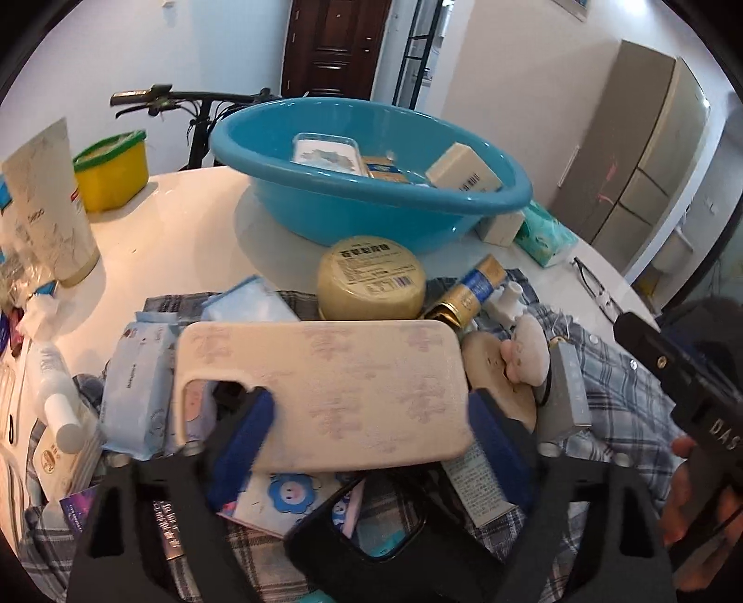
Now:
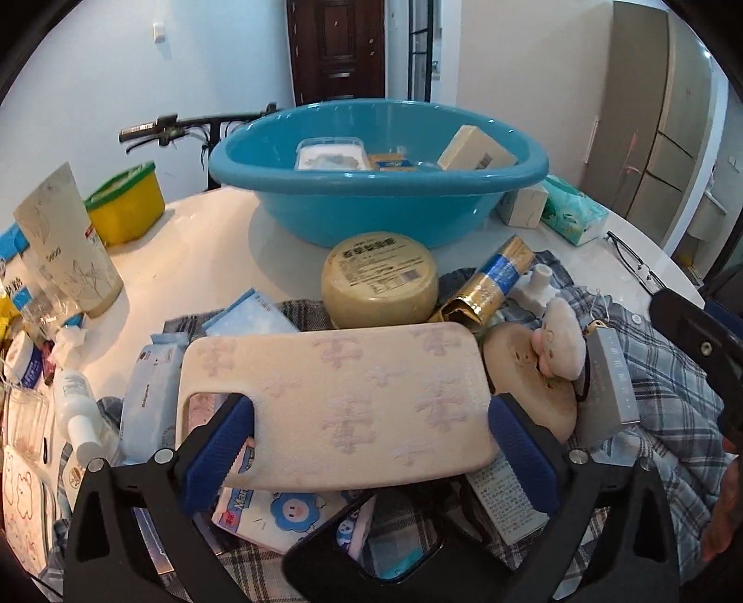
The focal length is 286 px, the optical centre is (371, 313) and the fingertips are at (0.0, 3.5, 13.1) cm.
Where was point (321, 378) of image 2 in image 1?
[313, 367]
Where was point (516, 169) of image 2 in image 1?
[501, 194]
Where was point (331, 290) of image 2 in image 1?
[329, 286]
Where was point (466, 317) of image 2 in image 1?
[448, 321]
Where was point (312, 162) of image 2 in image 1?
[307, 155]
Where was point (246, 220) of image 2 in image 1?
[233, 203]
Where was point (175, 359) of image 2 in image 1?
[165, 340]
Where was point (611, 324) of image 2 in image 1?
[571, 341]
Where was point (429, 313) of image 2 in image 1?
[415, 315]
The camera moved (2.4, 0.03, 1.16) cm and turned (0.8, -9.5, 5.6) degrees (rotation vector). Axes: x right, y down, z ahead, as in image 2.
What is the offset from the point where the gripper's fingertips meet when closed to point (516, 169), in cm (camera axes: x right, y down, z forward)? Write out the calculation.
In image 1: (501, 194)
Lens distortion: too large to triangulate
Estimated depth ≈ 16.0 cm
Right of the camera ≈ 10.0 cm
Down from the camera ≈ -9.9 cm
From the fingertips = (right, down, depth) - fingertips = (10.0, -9.9, 16.0) - (0.0, 3.5, 13.1) = (10.0, -13.4, 2.9) cm
Between the fingers? no
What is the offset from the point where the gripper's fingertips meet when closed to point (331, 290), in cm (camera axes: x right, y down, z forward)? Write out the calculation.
In image 1: (329, 286)
Lens distortion: small
Without the rotation = (329, 286) rotated by (-0.8, 9.5, -5.6) degrees = (374, 292)
Disparity in x = 374 - 331 = 43 px
Pixels from centre = 374 - 371 = 3 px
Depth = (focal length · move right - pixels from centre · move ahead) / disparity = (286 · 2.4 - 3 · 1.16) / 43 = (686.4 - 3.48) / 43 = 682.92 / 43 = 15.9 cm
Right of the camera = (x - centre x) · depth / focal length = (331 - 371) · 15.9 / 286 = -2.2 cm
Down from the camera = (y - centre y) · depth / focal length = (290 - 313) · 15.9 / 286 = -1.3 cm
From the fingertips = (right, down, depth) - fingertips = (-2.2, -1.3, 15.9) - (0.0, 3.5, 13.1) = (-2.2, -4.8, 2.8) cm
Between the fingers? no
